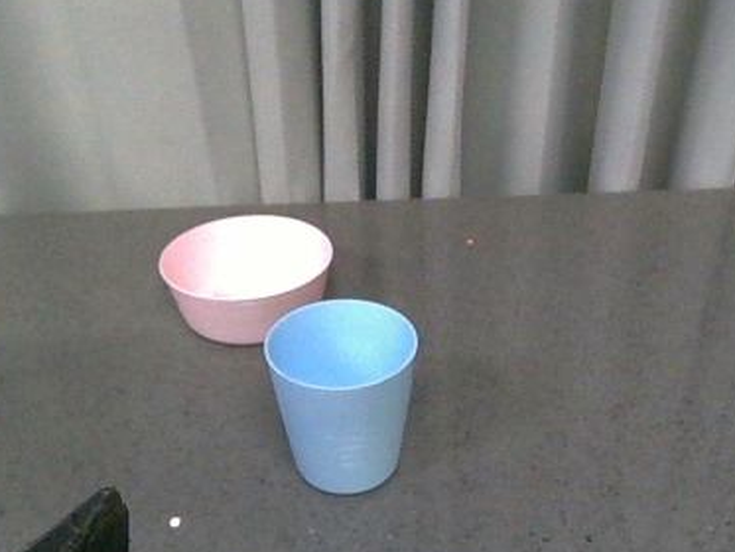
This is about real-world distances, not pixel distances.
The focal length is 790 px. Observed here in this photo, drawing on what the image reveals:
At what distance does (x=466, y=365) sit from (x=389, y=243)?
0.187m

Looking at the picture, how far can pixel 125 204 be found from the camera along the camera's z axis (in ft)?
2.460

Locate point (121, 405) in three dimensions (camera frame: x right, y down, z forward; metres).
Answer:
(-0.152, 0.080, 0.484)

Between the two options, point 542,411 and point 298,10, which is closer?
point 542,411

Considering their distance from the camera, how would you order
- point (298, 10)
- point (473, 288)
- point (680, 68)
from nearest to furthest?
point (473, 288)
point (298, 10)
point (680, 68)

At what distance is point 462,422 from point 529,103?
0.355m

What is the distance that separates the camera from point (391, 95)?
68.5cm

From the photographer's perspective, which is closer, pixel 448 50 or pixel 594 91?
pixel 448 50

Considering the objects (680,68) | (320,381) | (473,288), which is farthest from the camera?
(680,68)

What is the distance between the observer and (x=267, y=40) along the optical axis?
65.7cm

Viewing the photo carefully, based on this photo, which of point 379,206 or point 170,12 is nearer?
point 170,12

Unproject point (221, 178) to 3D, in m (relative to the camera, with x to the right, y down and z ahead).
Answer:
(-0.134, -0.089, 0.734)

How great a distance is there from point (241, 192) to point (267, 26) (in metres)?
0.158

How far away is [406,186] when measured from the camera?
0.742 meters

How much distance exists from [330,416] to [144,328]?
0.768ft

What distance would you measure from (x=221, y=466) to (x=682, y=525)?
0.246 metres

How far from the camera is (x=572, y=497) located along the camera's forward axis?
1.325 ft

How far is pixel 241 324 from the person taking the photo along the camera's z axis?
52.5 cm

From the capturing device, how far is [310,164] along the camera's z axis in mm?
733

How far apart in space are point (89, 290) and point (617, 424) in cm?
40.1

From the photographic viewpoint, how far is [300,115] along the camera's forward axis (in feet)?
2.303

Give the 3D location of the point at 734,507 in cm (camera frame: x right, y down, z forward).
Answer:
(19.0, 12.0, 39.4)

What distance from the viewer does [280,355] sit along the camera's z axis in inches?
16.03
